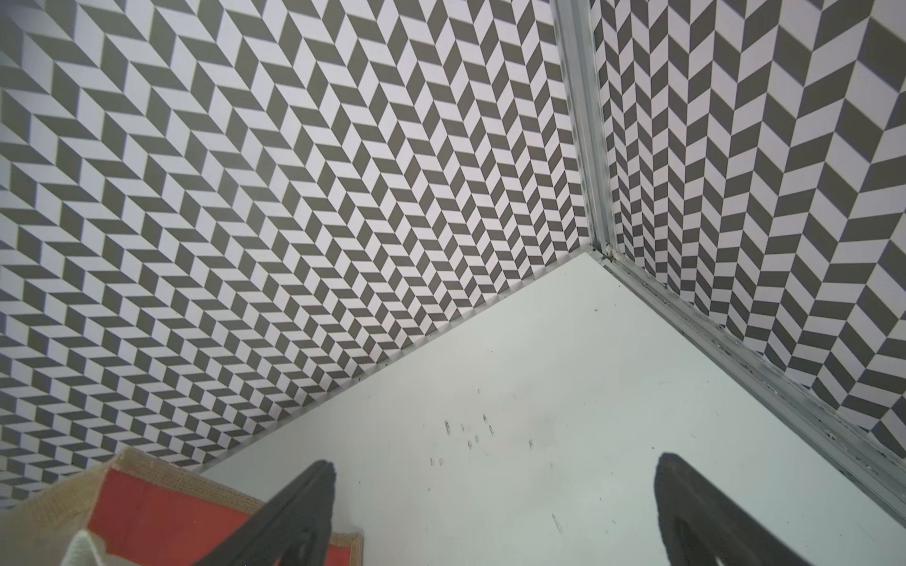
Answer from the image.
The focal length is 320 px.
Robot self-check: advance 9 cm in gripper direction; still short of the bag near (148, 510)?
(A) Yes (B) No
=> B
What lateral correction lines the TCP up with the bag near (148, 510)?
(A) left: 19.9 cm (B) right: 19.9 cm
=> A
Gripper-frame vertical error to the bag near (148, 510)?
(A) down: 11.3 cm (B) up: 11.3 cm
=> A
